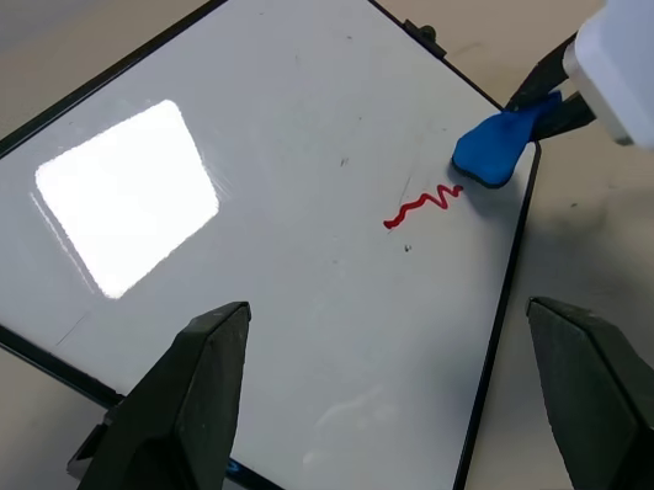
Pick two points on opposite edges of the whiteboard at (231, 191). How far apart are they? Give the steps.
True size ≈ 19.8 cm
Edges: (79, 104), (490, 339)
Apparent size = √((490 - 79)² + (339 - 104)²) = 473 px
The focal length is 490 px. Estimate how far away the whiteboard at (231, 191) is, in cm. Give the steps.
Depth = focal length × true size / apparent size = 490 × 19.8 / 473 = 20.5 cm
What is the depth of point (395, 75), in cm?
28.8
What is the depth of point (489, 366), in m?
0.222
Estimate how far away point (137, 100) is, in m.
0.196
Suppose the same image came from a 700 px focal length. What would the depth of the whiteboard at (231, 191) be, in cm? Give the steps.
Depth = focal length × true size / apparent size = 700 × 19.8 / 473 = 29.3 cm
